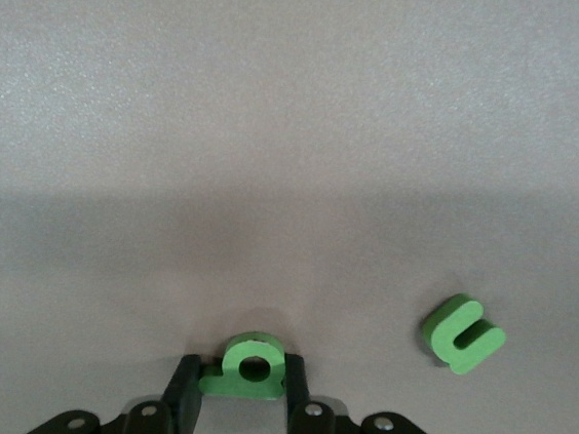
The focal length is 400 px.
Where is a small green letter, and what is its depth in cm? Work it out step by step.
Pixel: (460, 337)
Edges: (440, 307), (483, 359)
Size in the image = sqrt((483 - 440)^2 + (359 - 307)^2) = 67 px
True size ≈ 2.5 cm
Depth = focal length * true size / size in the image = 400 * 2.5 / 67 = 14.9 cm
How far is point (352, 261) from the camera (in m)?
0.15
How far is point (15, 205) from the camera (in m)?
0.14
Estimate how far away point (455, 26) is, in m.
0.13
